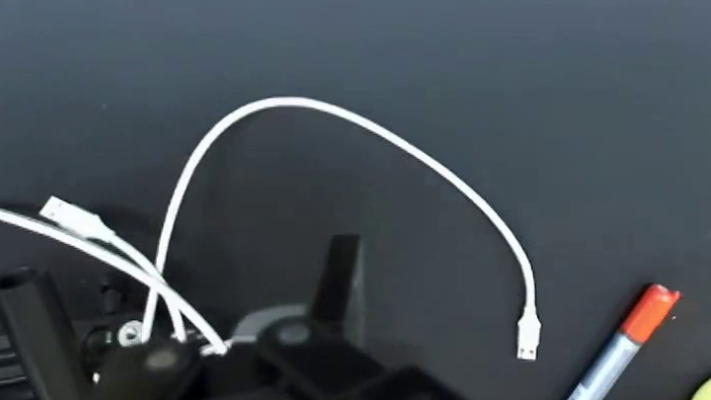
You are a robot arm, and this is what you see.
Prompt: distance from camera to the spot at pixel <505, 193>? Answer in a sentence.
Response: The depth is 45.1 centimetres.

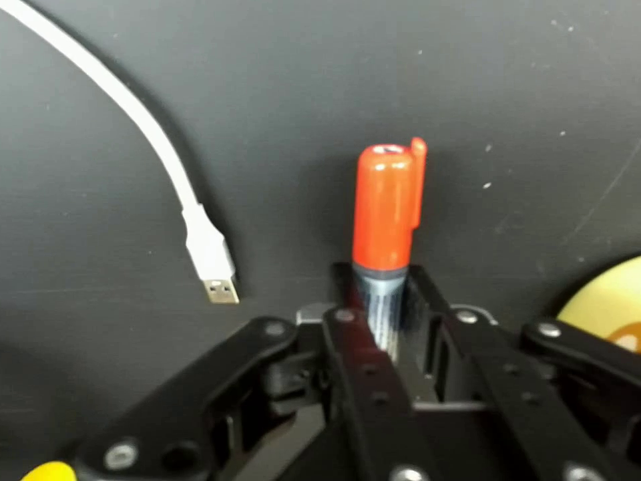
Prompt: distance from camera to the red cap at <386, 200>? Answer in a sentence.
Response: The depth is 14.6 centimetres.

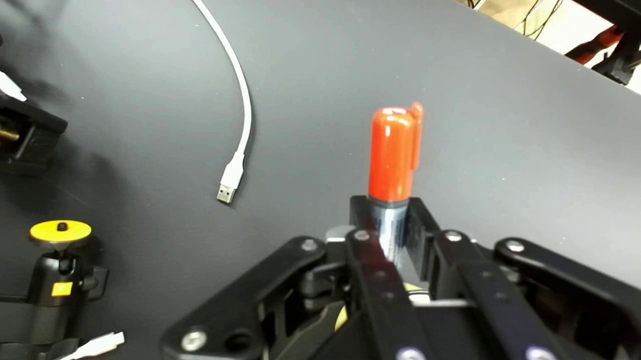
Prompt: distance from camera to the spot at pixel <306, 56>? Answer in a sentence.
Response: The depth is 31.3 centimetres.

